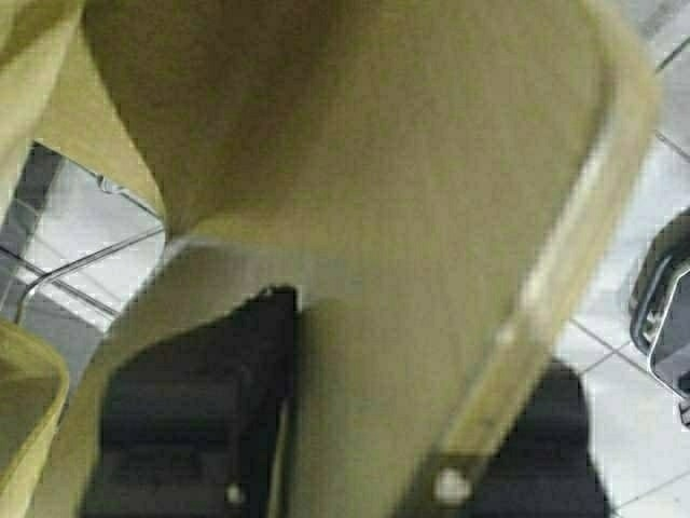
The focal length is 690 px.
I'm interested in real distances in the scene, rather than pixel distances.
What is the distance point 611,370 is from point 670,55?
1.603 ft

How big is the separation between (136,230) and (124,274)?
0.080m

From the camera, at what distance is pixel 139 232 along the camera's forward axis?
3.317ft

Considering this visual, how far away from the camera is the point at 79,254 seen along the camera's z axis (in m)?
1.043

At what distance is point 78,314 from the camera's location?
1121 mm

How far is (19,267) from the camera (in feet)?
3.564

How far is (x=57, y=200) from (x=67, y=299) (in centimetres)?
19.0

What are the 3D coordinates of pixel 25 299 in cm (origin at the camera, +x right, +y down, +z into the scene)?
(-56.2, 9.3, 111.5)

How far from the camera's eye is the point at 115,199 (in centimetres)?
98.4

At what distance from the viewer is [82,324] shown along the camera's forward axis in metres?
1.131

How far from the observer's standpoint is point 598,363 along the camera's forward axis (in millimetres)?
1045

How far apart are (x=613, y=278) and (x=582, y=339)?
0.393 feet

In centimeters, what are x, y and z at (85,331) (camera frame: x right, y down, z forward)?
(-47.5, 14.8, 113.7)

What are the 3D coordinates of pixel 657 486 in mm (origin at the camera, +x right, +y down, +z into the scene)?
(463, 407, 1161)

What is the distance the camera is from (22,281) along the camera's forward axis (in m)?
1.103

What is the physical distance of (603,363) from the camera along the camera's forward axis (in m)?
1.045

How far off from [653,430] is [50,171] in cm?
98.2
